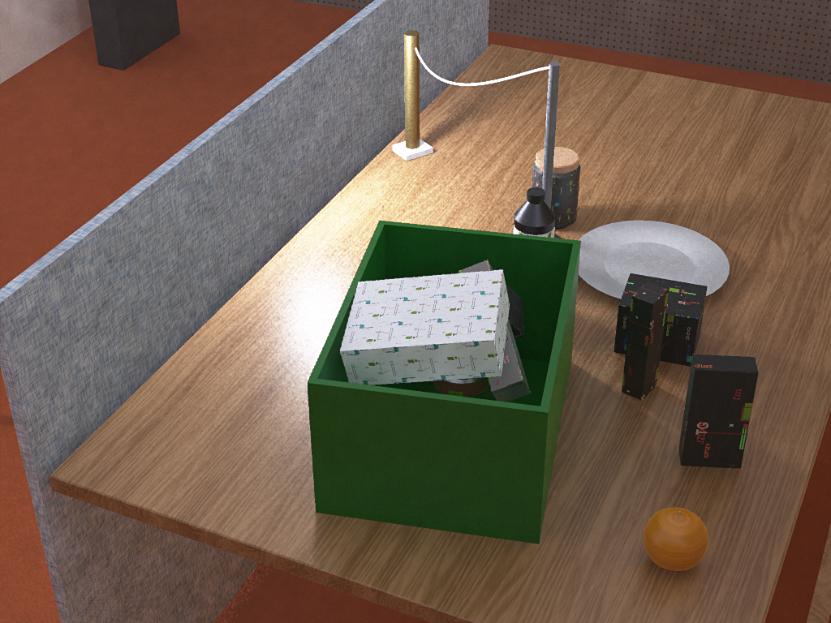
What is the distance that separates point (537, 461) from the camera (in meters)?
1.600

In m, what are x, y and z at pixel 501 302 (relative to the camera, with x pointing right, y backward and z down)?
(0.113, -1.705, -0.011)

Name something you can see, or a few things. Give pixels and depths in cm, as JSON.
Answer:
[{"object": "box", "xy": [644, 340], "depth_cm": 186.2}, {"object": "jar", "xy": [561, 184], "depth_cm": 226.6}]

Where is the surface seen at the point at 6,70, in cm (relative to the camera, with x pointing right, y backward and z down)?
(-138.0, -437.1, -81.3)

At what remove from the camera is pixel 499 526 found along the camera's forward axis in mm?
1676

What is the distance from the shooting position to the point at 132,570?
6.860ft

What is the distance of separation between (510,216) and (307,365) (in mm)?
559

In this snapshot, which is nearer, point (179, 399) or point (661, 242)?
point (179, 399)

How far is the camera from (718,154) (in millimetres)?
2554

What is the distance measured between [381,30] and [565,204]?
51.0 cm

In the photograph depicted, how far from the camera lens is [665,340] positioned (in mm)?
1977

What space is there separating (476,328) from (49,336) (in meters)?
0.576

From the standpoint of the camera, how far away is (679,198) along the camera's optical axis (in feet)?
7.918

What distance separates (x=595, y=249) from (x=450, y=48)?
77.1cm

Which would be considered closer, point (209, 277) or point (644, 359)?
point (644, 359)

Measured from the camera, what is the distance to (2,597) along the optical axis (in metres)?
2.466

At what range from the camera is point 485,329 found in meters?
1.647

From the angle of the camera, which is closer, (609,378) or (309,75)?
(609,378)
